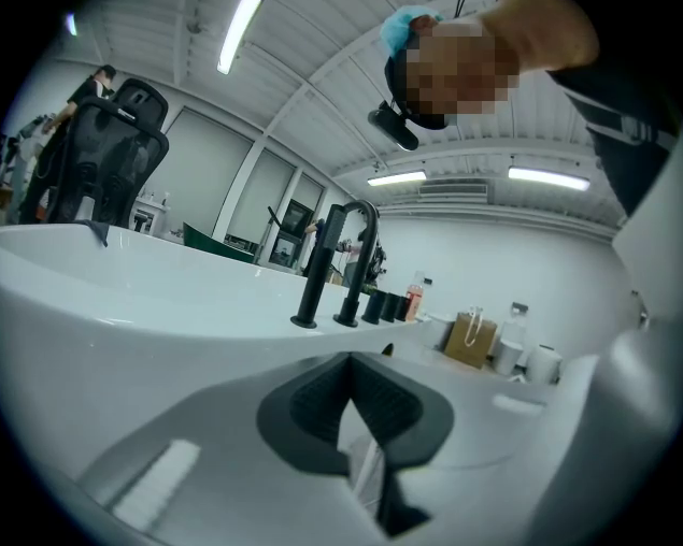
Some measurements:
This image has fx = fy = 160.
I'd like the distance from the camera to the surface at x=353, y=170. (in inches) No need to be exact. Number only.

110

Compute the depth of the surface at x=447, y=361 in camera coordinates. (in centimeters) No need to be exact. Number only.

160

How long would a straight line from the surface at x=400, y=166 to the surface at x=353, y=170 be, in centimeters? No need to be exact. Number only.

89

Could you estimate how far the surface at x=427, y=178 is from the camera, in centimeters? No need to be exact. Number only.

231

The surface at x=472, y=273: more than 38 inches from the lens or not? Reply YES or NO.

YES

